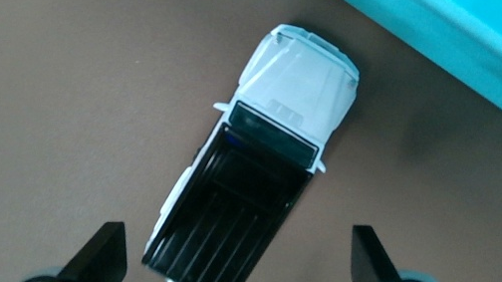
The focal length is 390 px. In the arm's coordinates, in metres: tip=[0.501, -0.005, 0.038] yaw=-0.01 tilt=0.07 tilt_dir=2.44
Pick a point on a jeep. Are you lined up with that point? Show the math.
Jeep: pixel (254, 200)
Where the gripper would land: (241, 232)
Offset right in the picture ≈ 0.006 m
Offset up in the picture ≈ 0.015 m
Picture right, in the arm's axes = (cos(yaw), sin(yaw)) = (cos(-0.01), sin(-0.01)) = (1.000, -0.010)
Picture up, in the arm's axes = (-sin(yaw), cos(yaw)) = (0.010, 1.000)
Move = offset right · picture right + offset up · picture up = 0.006 · (1.000, -0.010) + 0.015 · (0.010, 1.000) = (0.006, 0.015) m
Target = tip + move = (0.501, -0.005) + (0.006, 0.015) = (0.507, 0.010) m
Length of the move = √(0.006² + 0.015²) = 0.016 m
Lined up (within 0.02 m)? 0.016 < 0.02, so yes
